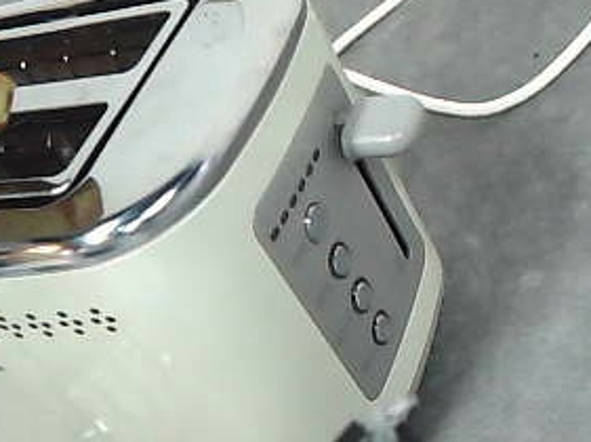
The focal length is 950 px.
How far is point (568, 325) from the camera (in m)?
0.423
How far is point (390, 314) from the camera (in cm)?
38.1
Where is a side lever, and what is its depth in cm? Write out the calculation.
Location: (381, 127)
Opposite edges: (342, 129), (422, 123)
Apparent size = √((422 - 342)² + (129 - 123)²) = 80 px
Real size ≈ 2.9 cm
Distance = focal length × real size / apparent size = 950 × 2.9 / 80 = 34.4 cm
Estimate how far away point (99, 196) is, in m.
0.290
